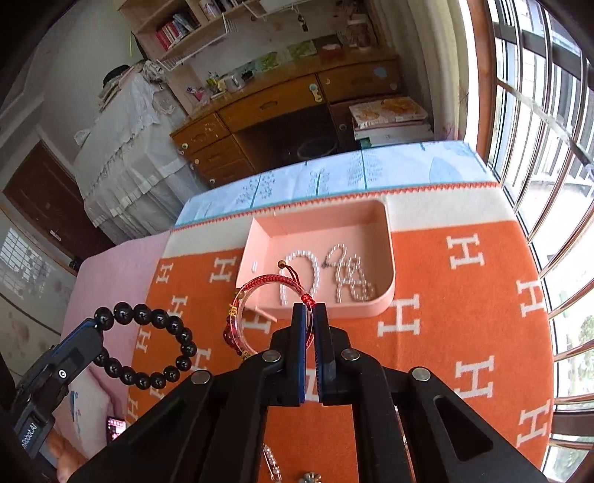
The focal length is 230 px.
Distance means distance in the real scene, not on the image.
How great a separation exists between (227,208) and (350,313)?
1.095 feet

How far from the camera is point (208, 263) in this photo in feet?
1.207

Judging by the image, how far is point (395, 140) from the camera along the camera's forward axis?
0.640 m

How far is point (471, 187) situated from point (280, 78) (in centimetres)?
90.7

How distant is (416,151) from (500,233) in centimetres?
20.5

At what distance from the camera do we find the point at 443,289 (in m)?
0.215

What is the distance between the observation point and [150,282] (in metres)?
0.629

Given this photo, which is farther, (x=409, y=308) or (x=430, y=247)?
(x=430, y=247)

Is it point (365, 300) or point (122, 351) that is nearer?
point (365, 300)

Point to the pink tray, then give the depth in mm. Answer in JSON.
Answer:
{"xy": [386, 301], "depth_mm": 208}

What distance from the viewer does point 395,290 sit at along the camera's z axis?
237 millimetres

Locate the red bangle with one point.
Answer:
[273, 316]

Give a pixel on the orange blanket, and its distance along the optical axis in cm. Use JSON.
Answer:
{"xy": [464, 320], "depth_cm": 18.9}

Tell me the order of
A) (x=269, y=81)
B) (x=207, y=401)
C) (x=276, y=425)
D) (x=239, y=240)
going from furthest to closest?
(x=269, y=81)
(x=239, y=240)
(x=276, y=425)
(x=207, y=401)

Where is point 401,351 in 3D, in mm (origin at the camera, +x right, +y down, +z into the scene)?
(95, 96, 201)

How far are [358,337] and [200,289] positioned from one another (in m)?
0.260

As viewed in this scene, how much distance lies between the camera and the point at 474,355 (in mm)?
167

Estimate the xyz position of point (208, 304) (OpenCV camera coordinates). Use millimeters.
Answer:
(-151, 75, 321)

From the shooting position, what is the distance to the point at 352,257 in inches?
10.82

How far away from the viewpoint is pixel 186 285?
361 millimetres
